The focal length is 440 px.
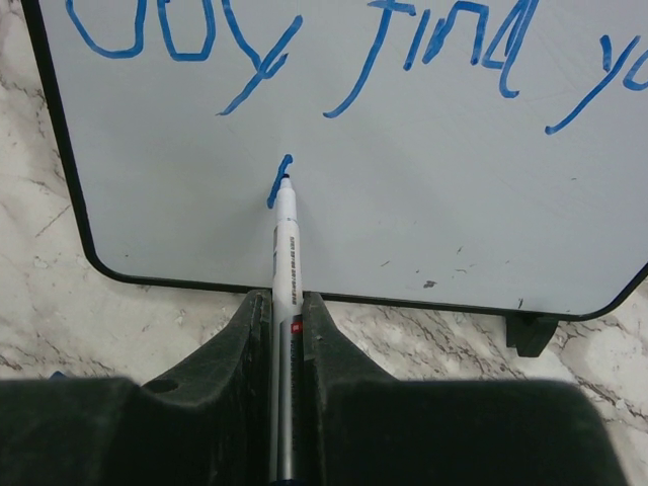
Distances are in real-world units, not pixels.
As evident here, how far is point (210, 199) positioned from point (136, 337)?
0.330 feet

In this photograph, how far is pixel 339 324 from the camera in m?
0.270

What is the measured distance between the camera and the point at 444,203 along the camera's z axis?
0.676 ft

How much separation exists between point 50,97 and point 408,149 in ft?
0.474

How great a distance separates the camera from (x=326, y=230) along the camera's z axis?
0.703 feet

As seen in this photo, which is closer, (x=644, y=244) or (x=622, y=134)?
(x=622, y=134)

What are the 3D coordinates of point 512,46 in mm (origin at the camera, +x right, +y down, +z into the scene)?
(69, -72, 164)

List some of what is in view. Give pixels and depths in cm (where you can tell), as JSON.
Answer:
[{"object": "short fresh blue stroke", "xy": [286, 162], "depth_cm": 19.1}, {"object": "board", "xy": [481, 213], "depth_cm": 21.0}, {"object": "white marker", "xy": [286, 253]}]

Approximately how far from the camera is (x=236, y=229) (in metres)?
0.213

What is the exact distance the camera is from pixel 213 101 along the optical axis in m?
0.174

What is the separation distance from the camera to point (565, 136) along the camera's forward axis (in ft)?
0.611

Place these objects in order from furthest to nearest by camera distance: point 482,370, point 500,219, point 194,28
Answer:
point 482,370
point 500,219
point 194,28

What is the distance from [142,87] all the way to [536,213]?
18.3 cm

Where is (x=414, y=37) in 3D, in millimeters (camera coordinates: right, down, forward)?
(33, -74, 161)

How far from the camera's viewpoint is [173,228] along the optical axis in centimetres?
21.1

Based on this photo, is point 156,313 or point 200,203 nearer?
point 200,203

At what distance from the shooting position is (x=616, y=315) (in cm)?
31.0

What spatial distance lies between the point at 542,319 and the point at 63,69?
0.266m
